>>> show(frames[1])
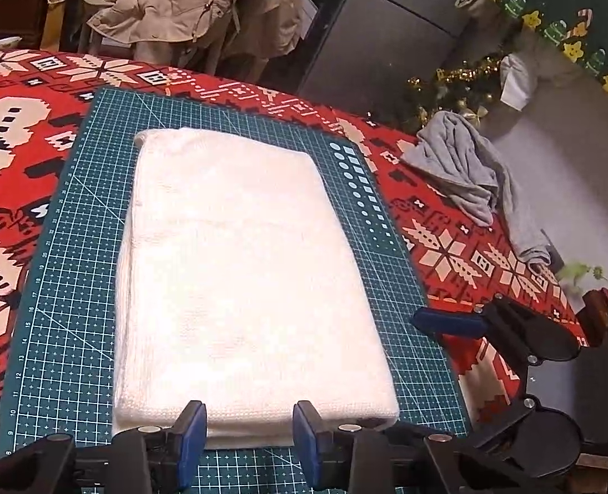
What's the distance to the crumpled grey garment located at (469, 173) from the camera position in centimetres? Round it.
54
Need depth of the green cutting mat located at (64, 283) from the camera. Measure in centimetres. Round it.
21
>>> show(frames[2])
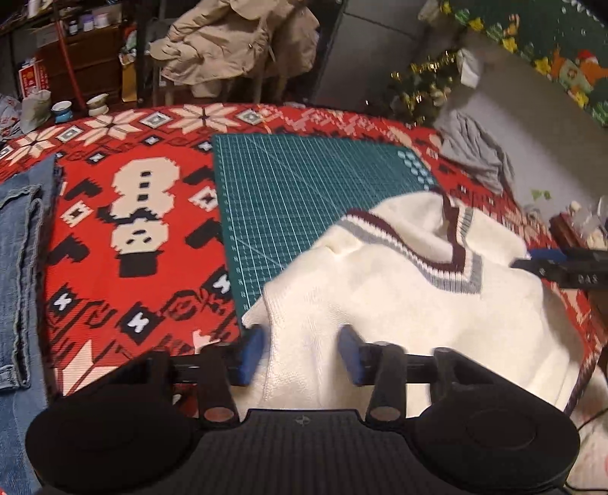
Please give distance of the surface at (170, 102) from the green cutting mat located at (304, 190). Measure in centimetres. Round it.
77
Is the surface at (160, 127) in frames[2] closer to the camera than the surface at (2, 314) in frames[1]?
No
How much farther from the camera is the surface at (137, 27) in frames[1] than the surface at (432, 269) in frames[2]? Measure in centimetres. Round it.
62
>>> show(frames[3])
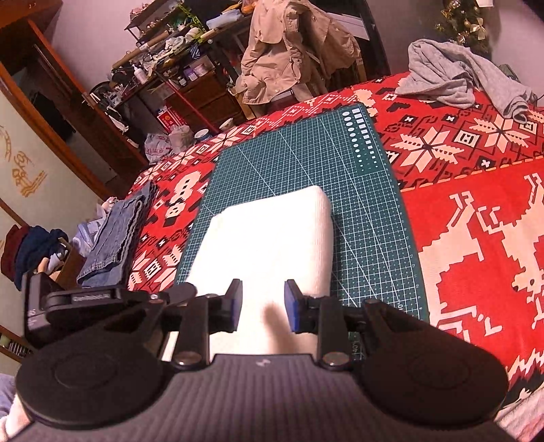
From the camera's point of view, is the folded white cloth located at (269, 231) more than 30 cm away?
No
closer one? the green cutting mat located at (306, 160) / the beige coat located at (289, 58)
green cutting mat
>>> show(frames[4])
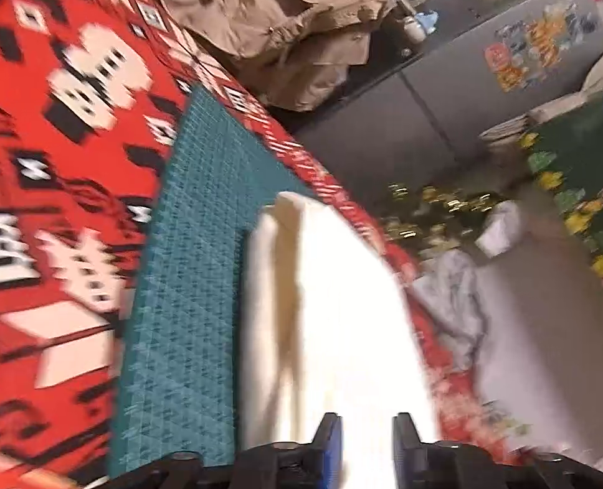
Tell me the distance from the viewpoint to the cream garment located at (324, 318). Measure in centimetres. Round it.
24
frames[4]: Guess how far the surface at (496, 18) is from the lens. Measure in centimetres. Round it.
139
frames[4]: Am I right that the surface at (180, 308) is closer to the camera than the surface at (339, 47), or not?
Yes
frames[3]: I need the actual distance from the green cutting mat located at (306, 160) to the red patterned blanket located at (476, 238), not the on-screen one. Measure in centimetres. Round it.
26
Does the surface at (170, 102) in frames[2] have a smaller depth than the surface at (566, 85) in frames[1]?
Yes
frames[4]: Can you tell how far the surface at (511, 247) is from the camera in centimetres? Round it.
147
